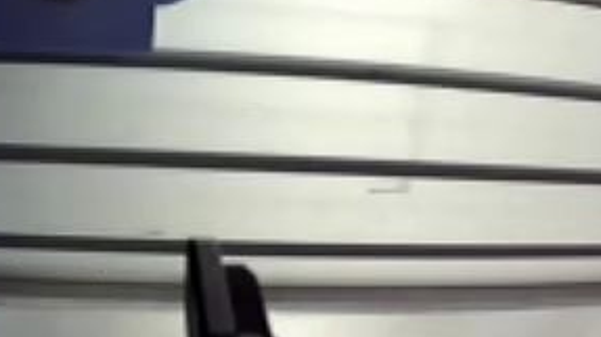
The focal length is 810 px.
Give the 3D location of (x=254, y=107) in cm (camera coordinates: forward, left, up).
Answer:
(36.4, 2.1, 2.7)

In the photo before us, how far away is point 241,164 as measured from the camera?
0.38 meters

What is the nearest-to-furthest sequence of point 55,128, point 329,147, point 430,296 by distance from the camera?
point 55,128
point 329,147
point 430,296

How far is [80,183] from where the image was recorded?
36.4 cm

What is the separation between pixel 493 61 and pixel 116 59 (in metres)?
0.18

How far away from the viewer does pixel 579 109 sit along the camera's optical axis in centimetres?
40.6

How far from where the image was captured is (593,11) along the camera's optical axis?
377 millimetres

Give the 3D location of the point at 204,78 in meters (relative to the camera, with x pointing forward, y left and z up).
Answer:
(0.351, 0.042, 0.040)

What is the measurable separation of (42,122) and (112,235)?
70mm

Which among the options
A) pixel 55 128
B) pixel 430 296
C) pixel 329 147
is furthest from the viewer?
pixel 430 296

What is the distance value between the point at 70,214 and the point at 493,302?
0.24m

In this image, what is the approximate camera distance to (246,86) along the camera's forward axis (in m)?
0.36

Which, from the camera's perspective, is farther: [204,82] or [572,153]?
[572,153]

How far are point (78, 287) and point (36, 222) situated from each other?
1.76 inches

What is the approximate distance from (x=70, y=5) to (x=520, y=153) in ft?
0.79

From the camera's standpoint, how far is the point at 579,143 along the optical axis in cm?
41.7

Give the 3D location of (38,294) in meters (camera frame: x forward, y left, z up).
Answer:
(0.386, 0.130, -0.064)

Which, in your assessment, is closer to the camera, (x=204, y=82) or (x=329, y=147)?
(x=204, y=82)

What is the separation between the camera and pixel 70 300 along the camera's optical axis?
1.275 ft

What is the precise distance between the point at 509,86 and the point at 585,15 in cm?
5.3

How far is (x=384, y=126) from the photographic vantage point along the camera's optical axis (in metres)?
0.38

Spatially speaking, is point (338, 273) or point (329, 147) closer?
point (329, 147)

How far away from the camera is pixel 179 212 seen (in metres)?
0.38
